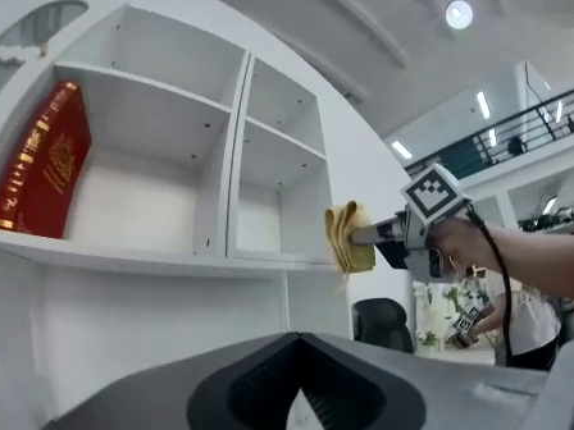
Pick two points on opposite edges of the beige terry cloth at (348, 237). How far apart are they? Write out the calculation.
Physical size: about 12.2 cm
Endpoints: (345, 206), (353, 272)
Apparent size = sqrt((353 - 345)^2 + (272 - 206)^2) = 66 px
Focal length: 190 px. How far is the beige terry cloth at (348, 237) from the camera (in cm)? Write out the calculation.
Depth = focal length * physical size / apparent size = 190 * 12.2 / 66 = 35.1 cm
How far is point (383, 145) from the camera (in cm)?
164.4
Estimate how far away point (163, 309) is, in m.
0.41
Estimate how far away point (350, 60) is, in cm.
261.6
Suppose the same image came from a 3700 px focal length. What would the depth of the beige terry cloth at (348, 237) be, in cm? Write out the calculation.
Depth = focal length * physical size / apparent size = 3700 * 12.2 / 66 = 683.9 cm
